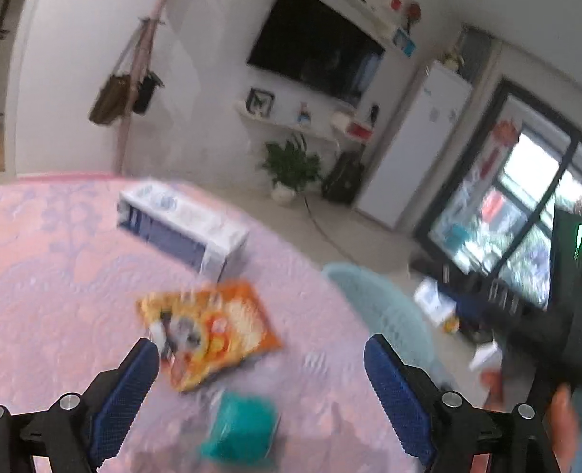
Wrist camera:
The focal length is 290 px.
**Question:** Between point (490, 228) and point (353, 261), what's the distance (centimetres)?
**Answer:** 258 cm.

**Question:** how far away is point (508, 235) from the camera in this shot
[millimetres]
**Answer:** 3016 mm.

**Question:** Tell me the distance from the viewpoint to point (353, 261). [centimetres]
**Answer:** 207 cm.

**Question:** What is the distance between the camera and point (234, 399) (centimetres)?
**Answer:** 17 cm.

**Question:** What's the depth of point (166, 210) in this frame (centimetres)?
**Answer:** 27 cm.

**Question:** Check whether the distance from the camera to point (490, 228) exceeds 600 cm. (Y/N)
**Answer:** N.

